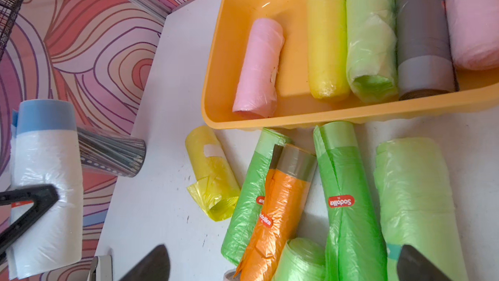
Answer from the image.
<question>Is there more horizontal room between the pink roll at (487, 3) and the right edge of the photo than between it and the left edge?
(A) no (B) yes</question>
<answer>(A)</answer>
<question>A time-of-flight sensor at the camera times light round trips. Which gives the shorter round trip: the yellow roll at (215, 188) or the green roll at (412, 178)?
(A) the green roll (B) the yellow roll</question>
<answer>(A)</answer>
<question>After img = np.fliplr(img), which side of the green roll at (412, 178) is the yellow roll at (215, 188) on, left or right?
(A) left (B) right</question>
<answer>(B)</answer>
<question>Which fits the blank to make this false, farther from or closer to: 'the pink roll at (487, 3) is ___ the camera than the yellow roll at (215, 188)'?
(A) farther from (B) closer to</question>
<answer>(A)</answer>
<question>If the pink roll at (487, 3) stays put and the green roll at (412, 178) is nudged sideways toward it, is the green roll at (412, 178) nudged right or left?
(A) left (B) right</question>
<answer>(B)</answer>
